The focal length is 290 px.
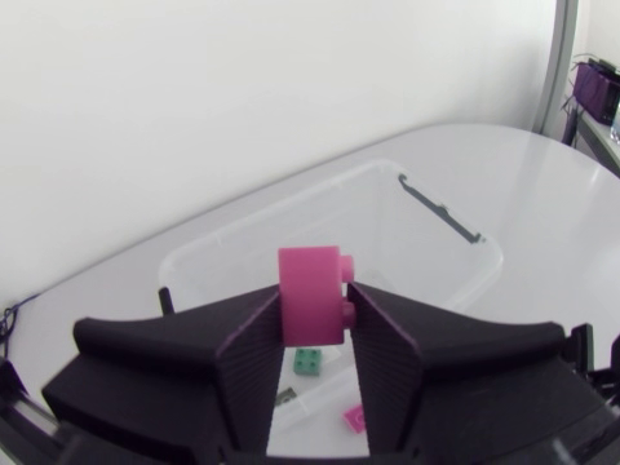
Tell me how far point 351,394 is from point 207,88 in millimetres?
501

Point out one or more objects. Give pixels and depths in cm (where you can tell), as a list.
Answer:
- clear plastic container (435, 246)
- glossy pink duplo brick (310, 296): 9.2 cm

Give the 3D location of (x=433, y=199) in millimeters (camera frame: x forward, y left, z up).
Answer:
(292, -131, 34)

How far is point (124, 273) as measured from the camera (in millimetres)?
488

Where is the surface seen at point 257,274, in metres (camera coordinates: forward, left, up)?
(0.328, 0.059, -0.048)

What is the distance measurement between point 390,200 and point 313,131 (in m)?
0.309

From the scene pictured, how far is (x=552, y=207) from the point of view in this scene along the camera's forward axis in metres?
0.458

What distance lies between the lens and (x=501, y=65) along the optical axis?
0.712m

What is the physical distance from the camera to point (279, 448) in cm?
27.9

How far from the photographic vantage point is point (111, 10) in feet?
0.843

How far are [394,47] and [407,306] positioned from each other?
0.638 meters

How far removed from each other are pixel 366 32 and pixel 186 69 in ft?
1.154

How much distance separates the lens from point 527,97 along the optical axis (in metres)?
0.909

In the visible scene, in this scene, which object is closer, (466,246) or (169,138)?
(466,246)

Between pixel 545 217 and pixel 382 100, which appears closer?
pixel 545 217

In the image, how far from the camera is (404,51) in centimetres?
54.1

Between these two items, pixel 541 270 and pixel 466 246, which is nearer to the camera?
pixel 466 246

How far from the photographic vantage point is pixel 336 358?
13.86 inches
